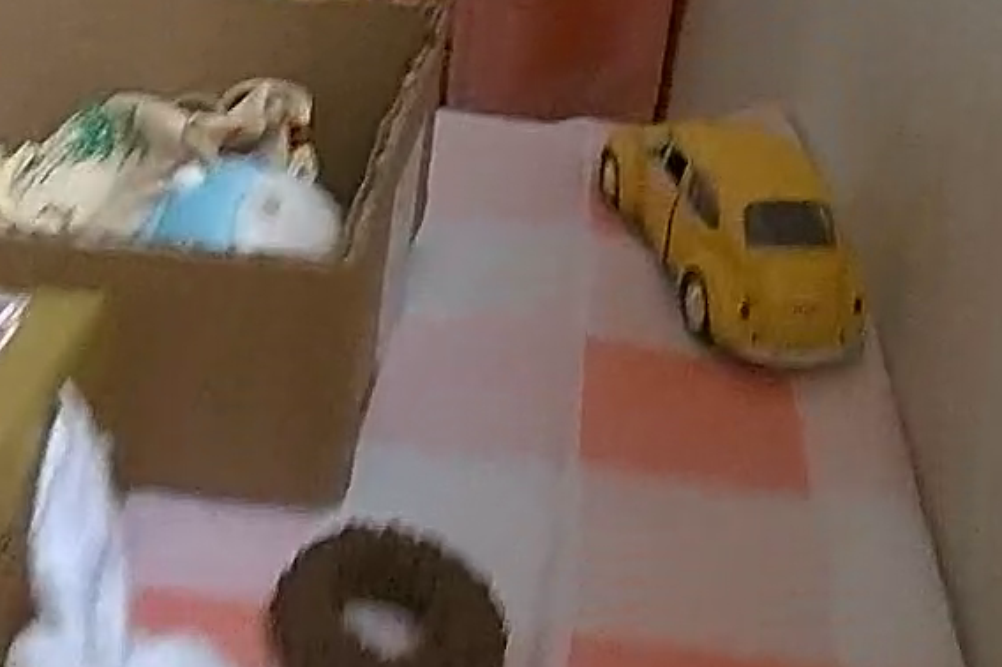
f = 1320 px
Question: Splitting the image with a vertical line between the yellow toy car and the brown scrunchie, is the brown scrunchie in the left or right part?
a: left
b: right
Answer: a: left

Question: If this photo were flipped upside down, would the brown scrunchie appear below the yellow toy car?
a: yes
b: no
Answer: b: no

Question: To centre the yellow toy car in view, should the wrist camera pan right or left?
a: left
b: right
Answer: b: right

